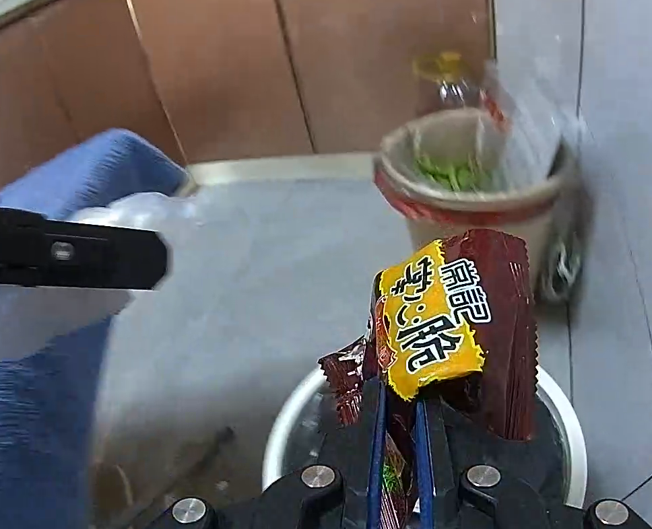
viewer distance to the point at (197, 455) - 0.61 metres.
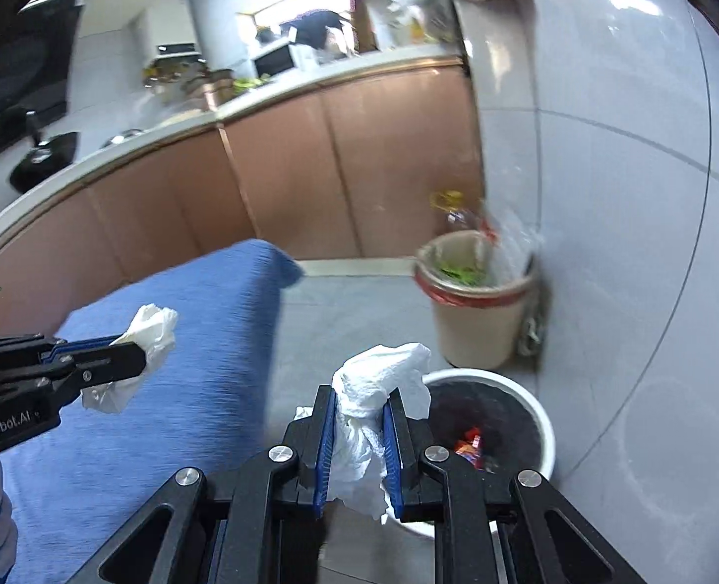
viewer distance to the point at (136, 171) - 0.69 metres.
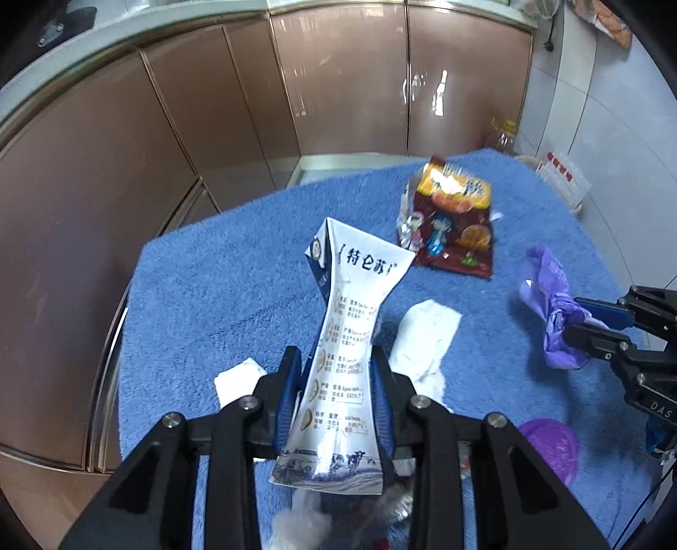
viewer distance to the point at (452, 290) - 0.20 metres.
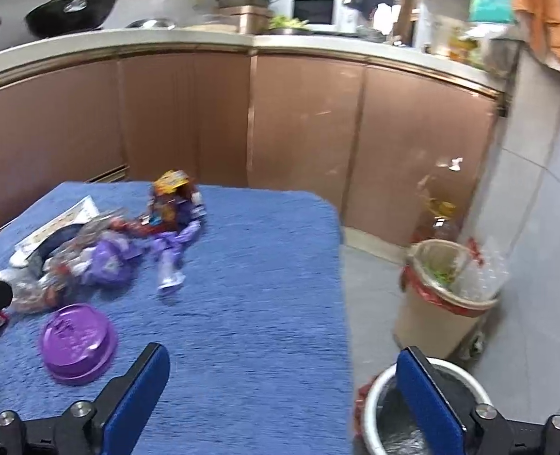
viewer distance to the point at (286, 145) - 1.15 metres.
